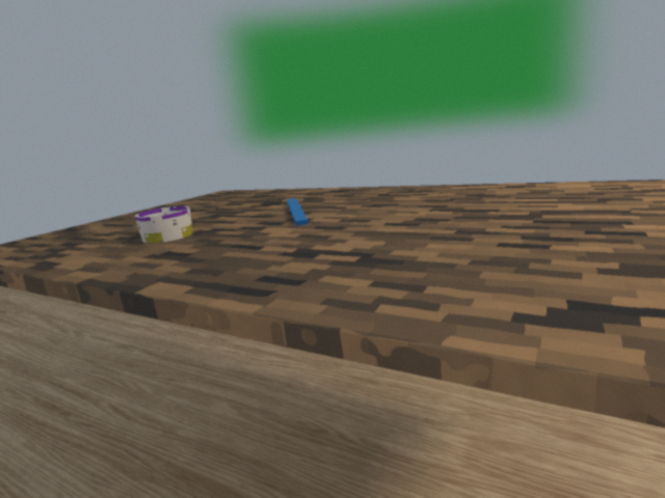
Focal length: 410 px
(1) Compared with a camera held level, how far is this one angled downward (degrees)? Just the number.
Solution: 16
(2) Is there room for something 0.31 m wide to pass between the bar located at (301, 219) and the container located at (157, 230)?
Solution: No
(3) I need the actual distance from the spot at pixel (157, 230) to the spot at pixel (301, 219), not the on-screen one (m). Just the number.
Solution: 0.26
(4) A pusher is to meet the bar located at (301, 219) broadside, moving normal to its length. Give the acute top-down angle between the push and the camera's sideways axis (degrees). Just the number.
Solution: 8
